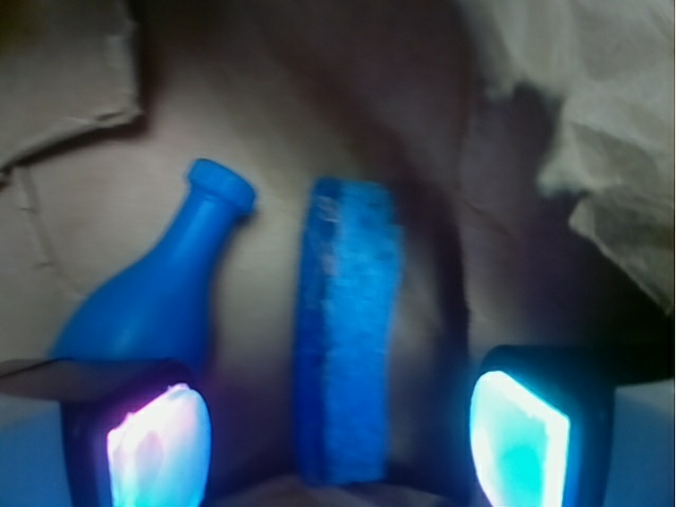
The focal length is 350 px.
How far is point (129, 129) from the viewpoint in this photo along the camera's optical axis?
3.67 inches

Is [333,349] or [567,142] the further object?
[567,142]

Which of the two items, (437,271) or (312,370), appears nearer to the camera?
(312,370)

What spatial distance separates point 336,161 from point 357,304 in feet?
0.141

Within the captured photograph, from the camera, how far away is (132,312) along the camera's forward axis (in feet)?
0.249

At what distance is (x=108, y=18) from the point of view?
0.294ft

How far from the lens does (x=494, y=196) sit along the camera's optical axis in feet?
0.335

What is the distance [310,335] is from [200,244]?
34 millimetres

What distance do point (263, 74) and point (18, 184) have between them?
0.075 meters

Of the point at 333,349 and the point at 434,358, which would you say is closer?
the point at 333,349

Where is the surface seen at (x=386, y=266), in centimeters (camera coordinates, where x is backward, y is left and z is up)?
(-8.2, -1.5, -0.2)

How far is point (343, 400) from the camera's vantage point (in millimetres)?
79

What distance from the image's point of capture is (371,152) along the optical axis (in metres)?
0.100

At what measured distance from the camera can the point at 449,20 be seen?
0.099m

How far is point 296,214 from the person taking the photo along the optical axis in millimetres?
99

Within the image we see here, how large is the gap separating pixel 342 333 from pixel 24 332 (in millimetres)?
87

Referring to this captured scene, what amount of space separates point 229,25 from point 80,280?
82mm

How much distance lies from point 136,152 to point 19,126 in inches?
1.33

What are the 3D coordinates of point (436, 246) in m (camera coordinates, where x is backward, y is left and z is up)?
(-0.102, -0.034, 0.003)

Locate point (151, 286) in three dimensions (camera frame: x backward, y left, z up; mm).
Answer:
(-78, 39, -6)

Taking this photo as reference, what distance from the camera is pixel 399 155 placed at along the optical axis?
101 mm
